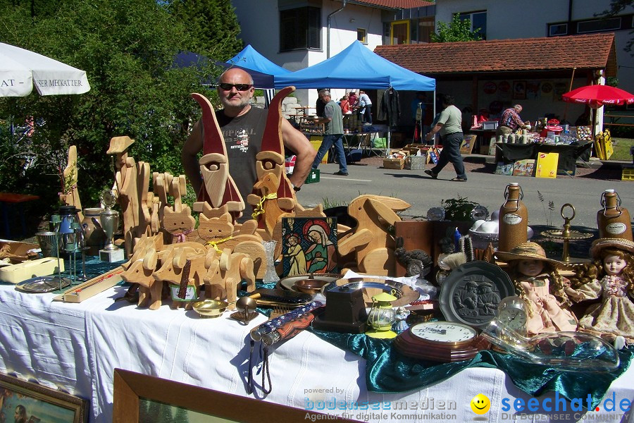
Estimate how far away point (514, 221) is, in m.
2.350
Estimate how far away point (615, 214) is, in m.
2.312
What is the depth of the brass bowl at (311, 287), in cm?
255.5
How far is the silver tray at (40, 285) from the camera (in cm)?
272.1
